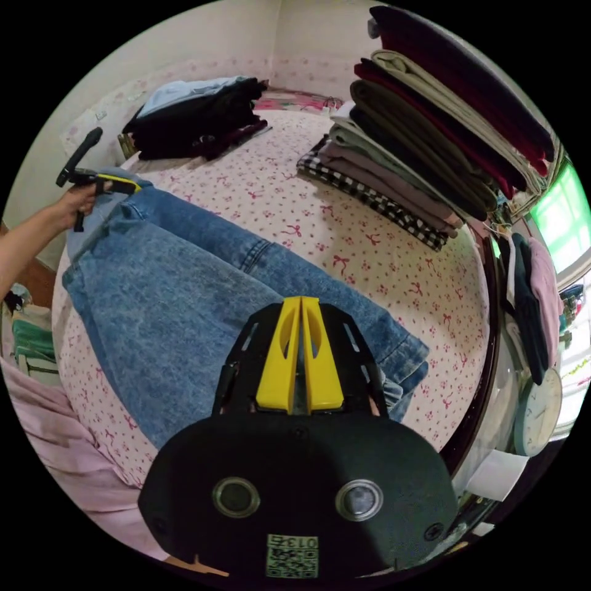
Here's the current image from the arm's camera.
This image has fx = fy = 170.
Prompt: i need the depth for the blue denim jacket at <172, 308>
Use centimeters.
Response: I'd estimate 19.6 cm.

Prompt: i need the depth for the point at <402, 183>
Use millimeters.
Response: The depth is 292 mm.

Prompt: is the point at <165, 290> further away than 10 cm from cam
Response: yes

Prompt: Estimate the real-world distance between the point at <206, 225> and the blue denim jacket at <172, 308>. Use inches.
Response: Best guess: 5.9 in.

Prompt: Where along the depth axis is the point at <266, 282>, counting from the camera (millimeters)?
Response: The point at <266, 282> sits about 233 mm away.

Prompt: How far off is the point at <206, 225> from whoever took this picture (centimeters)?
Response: 25.4 cm, roughly.

